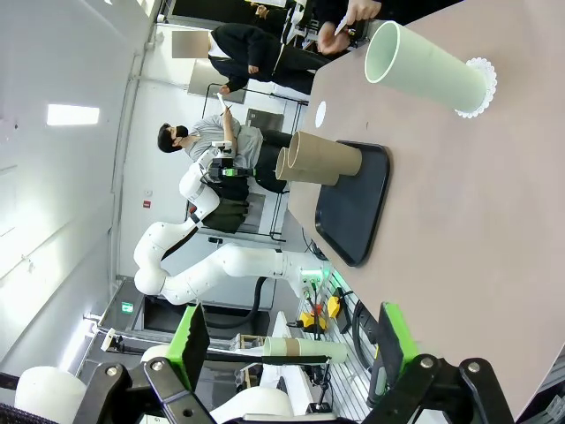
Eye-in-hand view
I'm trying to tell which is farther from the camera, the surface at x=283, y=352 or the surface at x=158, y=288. surface at x=158, y=288
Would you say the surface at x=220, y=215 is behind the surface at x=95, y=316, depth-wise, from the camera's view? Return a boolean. true
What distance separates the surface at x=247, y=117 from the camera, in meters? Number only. 4.425
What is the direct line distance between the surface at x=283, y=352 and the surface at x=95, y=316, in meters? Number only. 3.745
